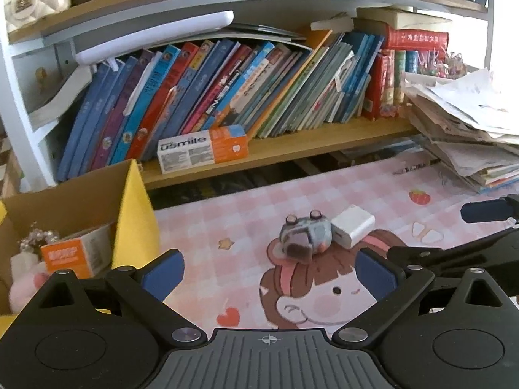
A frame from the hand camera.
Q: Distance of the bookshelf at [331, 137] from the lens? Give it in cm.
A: approx. 51.5 cm
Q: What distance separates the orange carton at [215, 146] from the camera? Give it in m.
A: approx. 0.442 m
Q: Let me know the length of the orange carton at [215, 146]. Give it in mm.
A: approx. 145 mm
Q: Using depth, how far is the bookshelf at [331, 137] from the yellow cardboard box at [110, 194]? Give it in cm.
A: approx. 38.6 cm
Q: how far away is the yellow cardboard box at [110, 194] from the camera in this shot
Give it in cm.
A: approx. 32.9 cm
